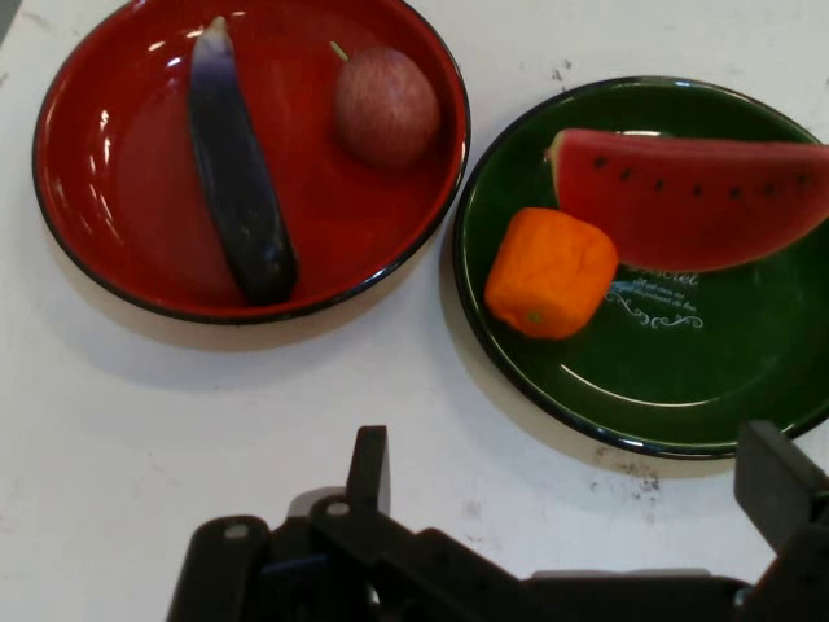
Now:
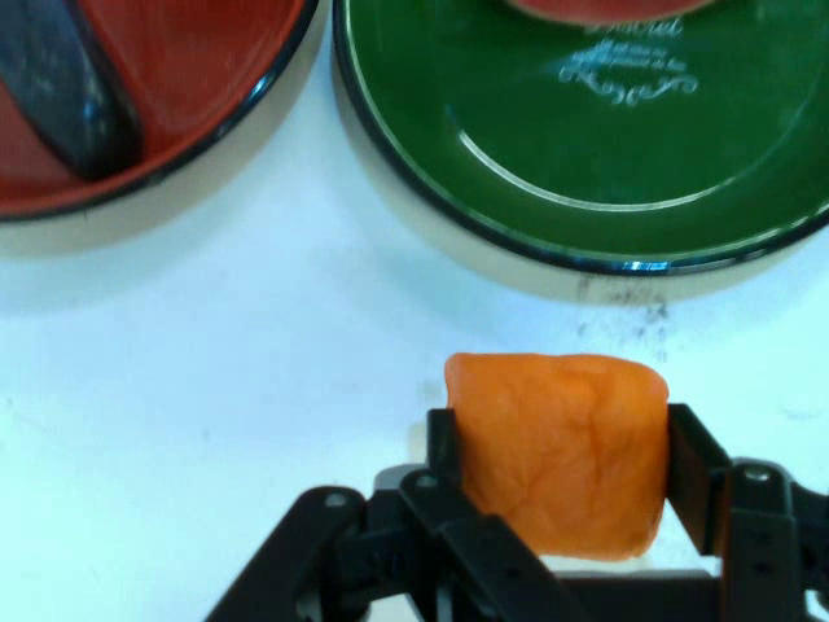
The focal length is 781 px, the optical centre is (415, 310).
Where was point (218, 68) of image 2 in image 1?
[358, 240]
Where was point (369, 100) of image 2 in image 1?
[469, 288]
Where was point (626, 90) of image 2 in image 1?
[651, 316]
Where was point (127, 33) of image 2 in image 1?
[297, 202]
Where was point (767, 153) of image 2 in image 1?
[747, 384]
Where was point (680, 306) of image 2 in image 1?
[669, 483]
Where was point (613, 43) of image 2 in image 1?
[646, 282]
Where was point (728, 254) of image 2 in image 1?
[709, 451]
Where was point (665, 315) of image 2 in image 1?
[656, 488]
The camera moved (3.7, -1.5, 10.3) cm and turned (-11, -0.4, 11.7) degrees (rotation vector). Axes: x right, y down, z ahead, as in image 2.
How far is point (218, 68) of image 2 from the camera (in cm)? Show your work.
In image 1: (358, 240)
Lens distortion: small
Without the rotation = (358, 240) rotated by (11, 0.4, -11.7) degrees = (332, 99)
Shift in x = 332 - 218 = 114 px
Pixels from centre = 332 - 415 = -83 px
Depth = (focal length * move right - pixels from centre * move ahead) / shift = (781 * 3.7 - (-83) * 10.3) / 114 = (2889.7 - (-854.9)) / 114 = 3744.6 / 114 = 32.8 cm
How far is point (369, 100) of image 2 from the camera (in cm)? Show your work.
In image 1: (469, 288)
Lens distortion: small
Without the rotation = (469, 288) rotated by (11, 0.4, -11.7) degrees = (455, 125)
Shift in x = 455 - 369 = 86 px
Pixels from centre = 455 - 415 = 40 px
Depth = (focal length * move right - pixels from centre * move ahead) / shift = (781 * 3.7 - 40 * 10.3) / 86 = (2889.7 - 412) / 86 = 2477.7 / 86 = 28.8 cm
